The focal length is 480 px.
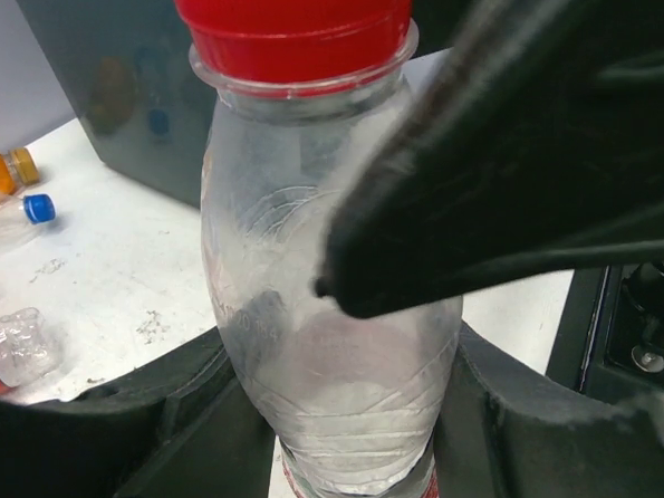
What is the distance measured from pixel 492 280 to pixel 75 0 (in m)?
0.493

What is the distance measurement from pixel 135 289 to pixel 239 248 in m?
0.468

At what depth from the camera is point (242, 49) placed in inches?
2.22

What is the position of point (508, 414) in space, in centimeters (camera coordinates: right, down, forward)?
(2.3, 2.1, 6.0)

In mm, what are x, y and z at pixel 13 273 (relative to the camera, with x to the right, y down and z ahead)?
(-326, 25, 520)

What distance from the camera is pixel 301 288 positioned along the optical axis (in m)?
0.074

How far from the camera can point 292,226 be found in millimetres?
71

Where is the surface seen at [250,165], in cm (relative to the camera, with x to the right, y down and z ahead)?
(-1.1, -1.2, 7.0)

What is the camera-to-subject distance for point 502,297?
494mm

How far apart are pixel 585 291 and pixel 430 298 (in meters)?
0.512

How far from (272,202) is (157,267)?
486mm

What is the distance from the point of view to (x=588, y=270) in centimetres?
51.7

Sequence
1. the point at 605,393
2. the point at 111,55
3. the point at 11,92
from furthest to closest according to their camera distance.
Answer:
the point at 11,92 → the point at 111,55 → the point at 605,393

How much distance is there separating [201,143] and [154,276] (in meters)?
0.149

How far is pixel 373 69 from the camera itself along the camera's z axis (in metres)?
0.060

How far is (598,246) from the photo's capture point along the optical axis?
2.29 inches

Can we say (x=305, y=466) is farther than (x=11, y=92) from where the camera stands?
No

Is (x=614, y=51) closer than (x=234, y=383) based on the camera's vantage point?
Yes

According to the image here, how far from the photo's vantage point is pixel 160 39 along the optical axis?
1.321 ft

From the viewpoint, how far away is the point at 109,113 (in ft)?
1.743

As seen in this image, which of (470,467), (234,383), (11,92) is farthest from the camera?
(11,92)

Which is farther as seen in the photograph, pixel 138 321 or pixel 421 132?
pixel 138 321

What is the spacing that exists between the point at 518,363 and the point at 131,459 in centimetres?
6.5
